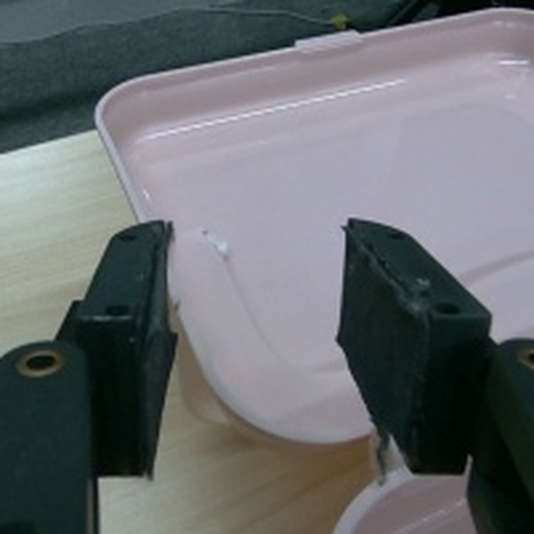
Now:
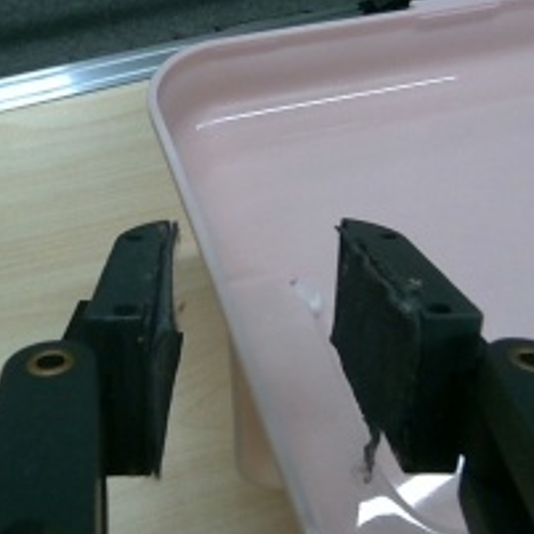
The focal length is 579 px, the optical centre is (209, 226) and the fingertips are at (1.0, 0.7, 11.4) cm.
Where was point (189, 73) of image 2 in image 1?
[127, 101]
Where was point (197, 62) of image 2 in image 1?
[132, 93]
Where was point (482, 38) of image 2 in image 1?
[358, 66]
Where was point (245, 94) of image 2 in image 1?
[175, 115]
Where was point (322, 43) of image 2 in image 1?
[231, 75]
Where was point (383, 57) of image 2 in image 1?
[281, 81]
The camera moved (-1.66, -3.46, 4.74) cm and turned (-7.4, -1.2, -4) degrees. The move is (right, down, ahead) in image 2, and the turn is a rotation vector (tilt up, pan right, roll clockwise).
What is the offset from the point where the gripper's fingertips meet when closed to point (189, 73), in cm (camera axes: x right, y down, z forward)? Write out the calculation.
In image 1: (127, 101)
Lens distortion: small
Without the rotation = (127, 101) rotated by (7.4, 1.2, 4) degrees = (148, 15)
Shift in y = 15 - 73 = -58 px
Pixels from centre = 15 - 226 = -211 px
Depth = (focal length · move down - pixels from centre · move ahead) / shift = (579 · (-3.46) - (-211) · 4.74) / (-58) = (-2003.34 - (-1000.14)) / (-58) = -1003.2 / (-58) = 17.3 cm
Right of the camera = (x - centre x) · depth / focal length = (189 - 209) · 17.3 / 579 = -0.6 cm
Down from the camera = (y - centre y) · depth / focal length = (73 - 226) · 17.3 / 579 = -4.6 cm
Offset = (right, down, depth) - fingertips = (-0.6, -4.6, 17.3) - (1.0, 0.7, 11.4) = (-1.6, -5.3, 5.9) cm
Is that point where the fingertips would close? no
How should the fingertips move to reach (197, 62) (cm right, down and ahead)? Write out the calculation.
In image 1: (132, 93)
Lens distortion: small
Without the rotation = (132, 93) rotated by (7.4, 1.2, 4) degrees = (154, 7)
Shift in y = 7 - 62 = -55 px
Pixels from centre = 7 - 226 = -219 px
Depth = (focal length · move down - pixels from centre · move ahead) / shift = (579 · (-3.46) - (-219) · 4.74) / (-55) = (-2003.34 - (-1038.06)) / (-55) = -965.28 / (-55) = 17.6 cm
Right of the camera = (x - centre x) · depth / focal length = (197 - 209) · 17.6 / 579 = -0.4 cm
Down from the camera = (y - centre y) · depth / focal length = (62 - 226) · 17.6 / 579 = -5.0 cm
Offset = (right, down, depth) - fingertips = (-0.4, -5.0, 17.6) - (1.0, 0.7, 11.4) = (-1.4, -5.7, 6.2) cm
Is that point where the fingertips would close? no
